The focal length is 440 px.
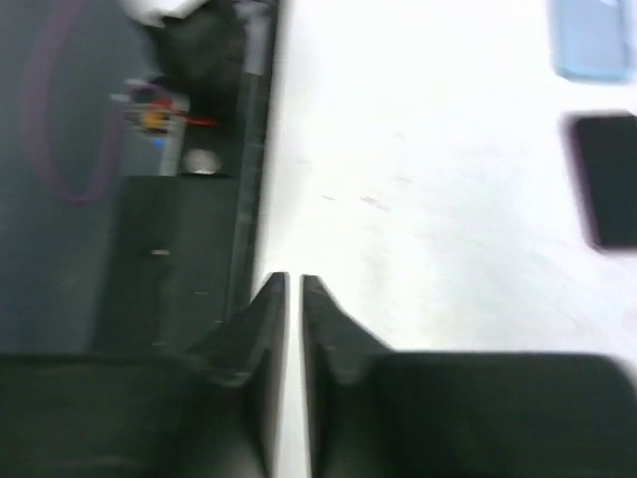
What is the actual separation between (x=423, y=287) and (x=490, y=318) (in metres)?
0.064

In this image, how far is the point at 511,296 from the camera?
40.9cm

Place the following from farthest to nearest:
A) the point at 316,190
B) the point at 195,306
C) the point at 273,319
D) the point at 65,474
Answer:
the point at 316,190, the point at 195,306, the point at 273,319, the point at 65,474

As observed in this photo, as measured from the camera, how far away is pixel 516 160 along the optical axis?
0.454 metres

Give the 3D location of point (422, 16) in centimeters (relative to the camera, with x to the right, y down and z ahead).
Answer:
(12.5, -26.8, 52.6)

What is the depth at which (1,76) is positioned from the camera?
21.09 inches

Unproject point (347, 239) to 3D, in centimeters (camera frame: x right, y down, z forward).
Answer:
(2.8, 0.0, 43.7)

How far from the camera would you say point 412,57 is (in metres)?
0.507

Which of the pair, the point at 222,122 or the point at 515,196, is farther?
the point at 222,122

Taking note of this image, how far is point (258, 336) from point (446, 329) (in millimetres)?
342

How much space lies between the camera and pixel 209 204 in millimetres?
457

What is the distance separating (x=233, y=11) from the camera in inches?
14.93

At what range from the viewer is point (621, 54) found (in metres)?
0.484

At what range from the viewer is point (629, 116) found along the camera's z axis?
0.451 meters

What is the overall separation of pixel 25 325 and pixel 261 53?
39.5 cm

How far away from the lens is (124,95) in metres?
0.510

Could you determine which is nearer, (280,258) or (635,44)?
(280,258)

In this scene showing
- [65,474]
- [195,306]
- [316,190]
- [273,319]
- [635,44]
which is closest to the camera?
[65,474]

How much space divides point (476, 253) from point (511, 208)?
0.060 m

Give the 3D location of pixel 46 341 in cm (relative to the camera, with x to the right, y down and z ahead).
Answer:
(-26.7, 10.1, 42.0)

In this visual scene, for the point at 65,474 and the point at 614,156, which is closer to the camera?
the point at 65,474

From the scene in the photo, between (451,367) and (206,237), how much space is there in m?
0.429

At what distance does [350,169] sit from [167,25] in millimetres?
219
